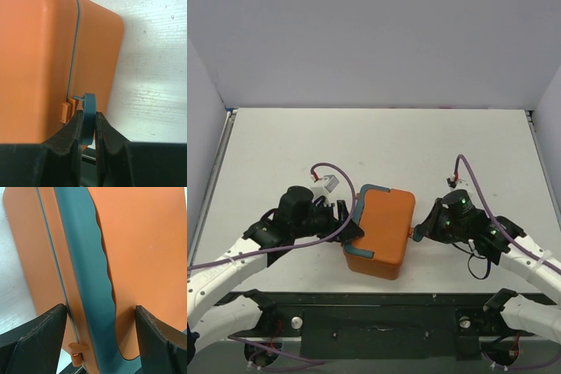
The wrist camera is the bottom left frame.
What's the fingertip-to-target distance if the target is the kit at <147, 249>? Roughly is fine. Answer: 6 cm
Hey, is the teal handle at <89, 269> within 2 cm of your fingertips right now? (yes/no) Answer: no
